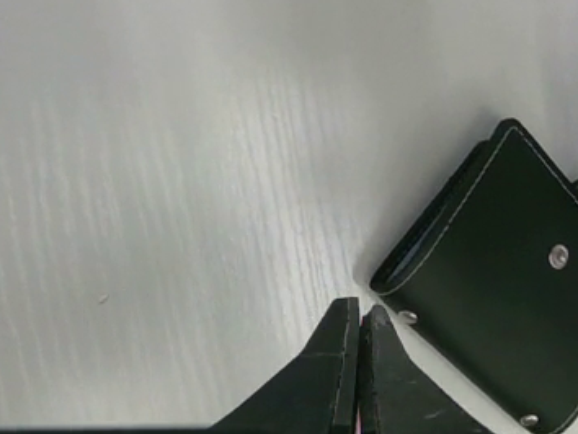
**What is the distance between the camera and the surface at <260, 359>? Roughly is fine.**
8 inches

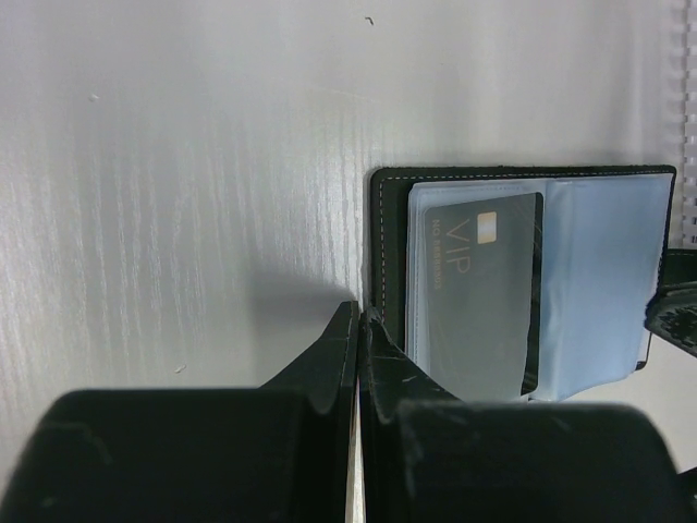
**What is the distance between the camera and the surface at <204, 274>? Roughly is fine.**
5 inches

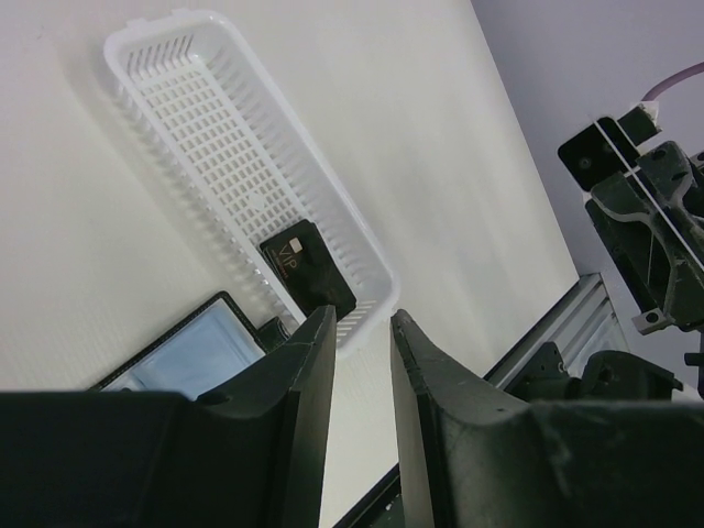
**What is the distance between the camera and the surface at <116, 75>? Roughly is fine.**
10 inches

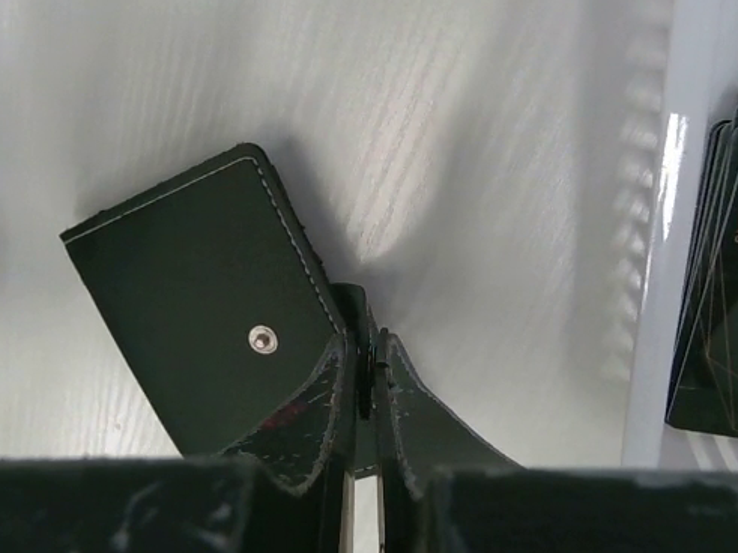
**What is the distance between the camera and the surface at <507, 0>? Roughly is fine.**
6 inches

